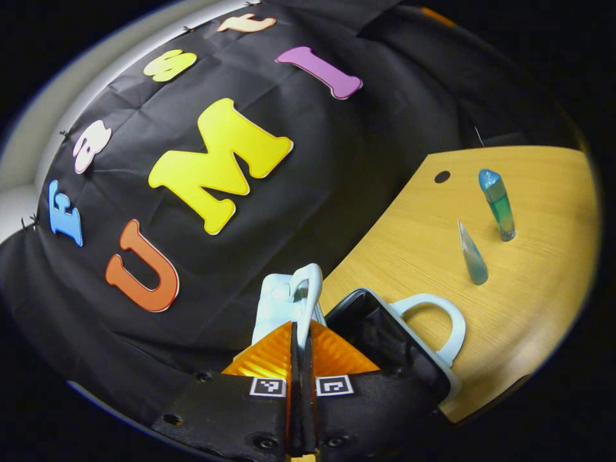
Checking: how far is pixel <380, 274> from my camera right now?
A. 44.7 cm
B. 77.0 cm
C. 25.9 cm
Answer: A.
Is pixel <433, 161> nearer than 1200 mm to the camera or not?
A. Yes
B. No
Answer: A.
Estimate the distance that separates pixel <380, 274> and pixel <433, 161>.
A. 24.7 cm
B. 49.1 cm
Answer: B.
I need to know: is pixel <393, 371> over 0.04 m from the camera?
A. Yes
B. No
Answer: A.
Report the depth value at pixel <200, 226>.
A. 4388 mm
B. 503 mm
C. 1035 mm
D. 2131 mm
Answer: B.
